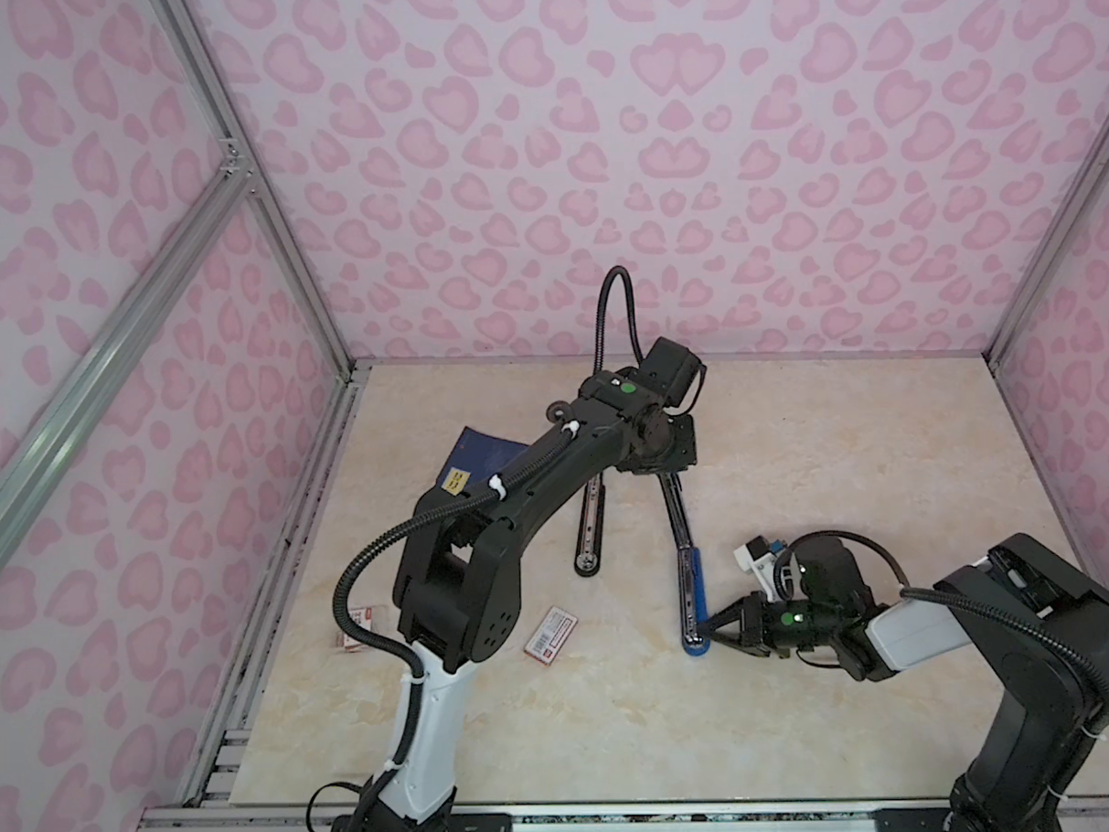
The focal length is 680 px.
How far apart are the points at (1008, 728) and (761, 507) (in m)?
0.495
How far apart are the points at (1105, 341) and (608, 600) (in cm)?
82.4
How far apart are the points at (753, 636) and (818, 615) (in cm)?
8.0
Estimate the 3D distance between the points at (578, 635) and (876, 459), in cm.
54.6
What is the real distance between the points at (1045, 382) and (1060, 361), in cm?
5.3
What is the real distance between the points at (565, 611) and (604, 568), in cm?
8.6
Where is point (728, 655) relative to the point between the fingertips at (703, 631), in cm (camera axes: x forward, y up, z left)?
-1.4, -2.6, -3.1
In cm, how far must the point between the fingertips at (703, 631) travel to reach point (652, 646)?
7.1
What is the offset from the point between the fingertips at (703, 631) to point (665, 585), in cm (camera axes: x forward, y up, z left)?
6.0, 4.6, 4.8
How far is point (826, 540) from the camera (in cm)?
81.2
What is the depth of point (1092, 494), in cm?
104.2
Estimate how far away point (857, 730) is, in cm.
83.2
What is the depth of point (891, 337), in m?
1.239
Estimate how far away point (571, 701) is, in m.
0.855
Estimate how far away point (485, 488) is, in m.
0.565
